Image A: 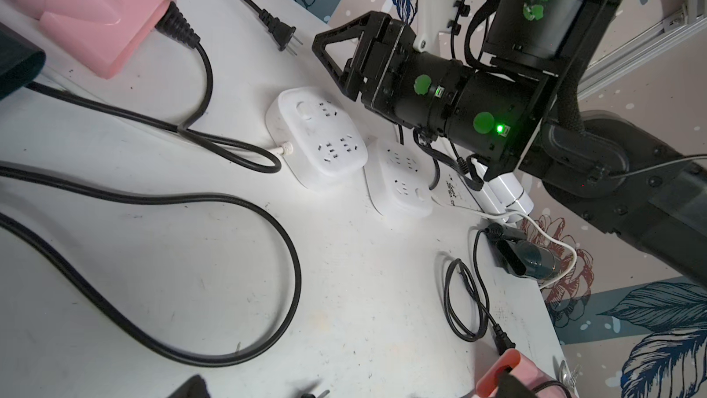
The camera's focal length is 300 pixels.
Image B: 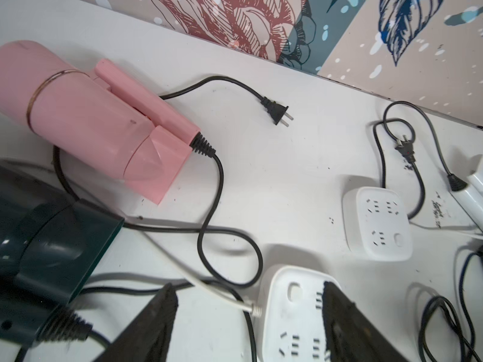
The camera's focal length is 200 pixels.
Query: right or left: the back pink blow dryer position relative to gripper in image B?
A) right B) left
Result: B
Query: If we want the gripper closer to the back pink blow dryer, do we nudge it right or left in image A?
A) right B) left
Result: B
